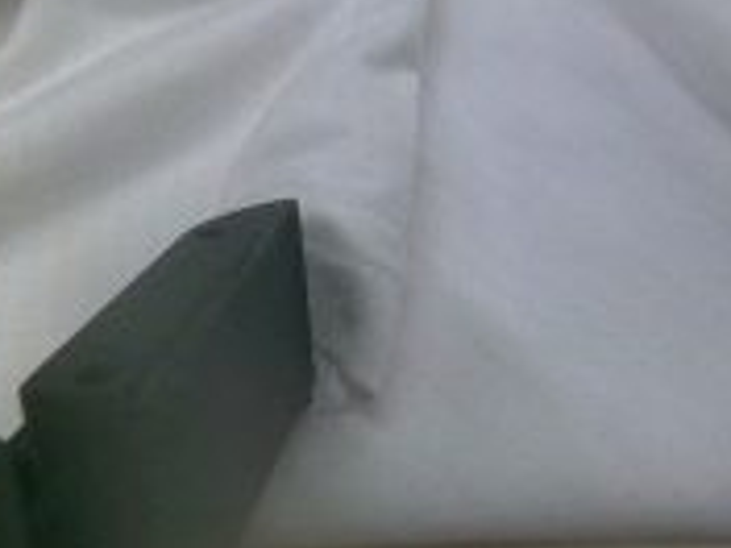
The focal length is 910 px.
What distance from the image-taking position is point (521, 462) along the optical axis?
0.101 meters

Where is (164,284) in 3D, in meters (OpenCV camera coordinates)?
(-0.016, 0.001, 0.079)

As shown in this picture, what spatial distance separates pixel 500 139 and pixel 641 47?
24mm

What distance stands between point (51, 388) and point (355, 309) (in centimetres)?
3.9

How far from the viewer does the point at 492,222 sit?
0.377ft

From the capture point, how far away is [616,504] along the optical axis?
0.318ft

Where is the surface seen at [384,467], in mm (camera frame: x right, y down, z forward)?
(3, 21, 105)

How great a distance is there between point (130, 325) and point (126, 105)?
0.067 meters

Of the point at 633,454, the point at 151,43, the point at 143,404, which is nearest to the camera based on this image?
the point at 143,404

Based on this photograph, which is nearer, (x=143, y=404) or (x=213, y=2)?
(x=143, y=404)

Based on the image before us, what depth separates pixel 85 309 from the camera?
105mm

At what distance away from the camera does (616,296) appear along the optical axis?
107 millimetres

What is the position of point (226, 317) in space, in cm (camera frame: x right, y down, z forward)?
(-1.1, 0.3, 7.6)

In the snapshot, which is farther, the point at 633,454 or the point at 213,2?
the point at 213,2

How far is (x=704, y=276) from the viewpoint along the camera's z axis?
0.347ft

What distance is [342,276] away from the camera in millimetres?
98

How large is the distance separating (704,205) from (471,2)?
47 millimetres

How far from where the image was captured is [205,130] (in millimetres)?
129

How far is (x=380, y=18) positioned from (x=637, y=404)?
6.4cm

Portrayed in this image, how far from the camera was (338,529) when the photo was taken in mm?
103

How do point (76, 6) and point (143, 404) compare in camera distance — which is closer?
point (143, 404)

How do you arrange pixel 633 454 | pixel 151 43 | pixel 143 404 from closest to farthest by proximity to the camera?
pixel 143 404 → pixel 633 454 → pixel 151 43
